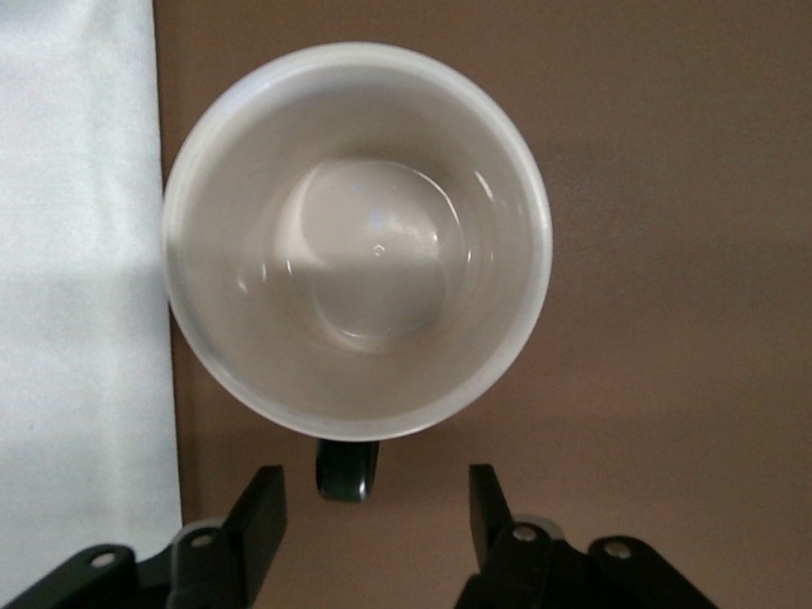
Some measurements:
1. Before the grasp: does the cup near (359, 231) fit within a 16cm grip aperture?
Yes.
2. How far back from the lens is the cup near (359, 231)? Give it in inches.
It's roughly 7.8in from the lens.
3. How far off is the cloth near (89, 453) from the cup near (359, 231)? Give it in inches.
Somewhere around 6.1in.
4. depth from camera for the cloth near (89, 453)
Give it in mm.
It's about 213mm away.
